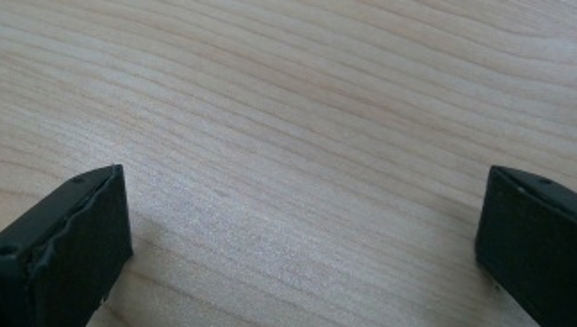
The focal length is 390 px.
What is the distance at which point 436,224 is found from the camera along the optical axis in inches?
4.14

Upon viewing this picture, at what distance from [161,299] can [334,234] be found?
0.152ft

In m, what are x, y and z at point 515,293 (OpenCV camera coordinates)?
(0.045, 0.026, 0.080)

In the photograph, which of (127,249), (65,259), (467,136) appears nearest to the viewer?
(65,259)

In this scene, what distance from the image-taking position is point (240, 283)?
0.097 meters

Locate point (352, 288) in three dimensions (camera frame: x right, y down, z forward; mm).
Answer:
(16, 31, 97)

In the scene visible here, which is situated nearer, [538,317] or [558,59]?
[538,317]

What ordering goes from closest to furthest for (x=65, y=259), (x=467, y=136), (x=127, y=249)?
1. (x=65, y=259)
2. (x=127, y=249)
3. (x=467, y=136)

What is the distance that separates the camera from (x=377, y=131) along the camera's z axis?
0.116m

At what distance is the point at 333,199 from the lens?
0.351ft

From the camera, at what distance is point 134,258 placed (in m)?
0.098

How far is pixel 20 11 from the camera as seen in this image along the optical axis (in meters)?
0.131

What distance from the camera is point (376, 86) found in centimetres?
12.3

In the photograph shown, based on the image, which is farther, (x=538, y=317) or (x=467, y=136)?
(x=467, y=136)

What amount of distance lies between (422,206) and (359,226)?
0.018 m

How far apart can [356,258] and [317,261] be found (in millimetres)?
10

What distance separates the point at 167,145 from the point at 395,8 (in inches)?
3.61

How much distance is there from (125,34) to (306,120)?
6.9 cm

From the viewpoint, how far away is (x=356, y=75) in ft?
0.407

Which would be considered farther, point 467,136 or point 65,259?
point 467,136

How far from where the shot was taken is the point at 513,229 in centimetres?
8.0

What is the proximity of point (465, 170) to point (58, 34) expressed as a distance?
0.451 feet

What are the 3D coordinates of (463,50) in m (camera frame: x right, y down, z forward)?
(0.057, -0.037, 0.130)
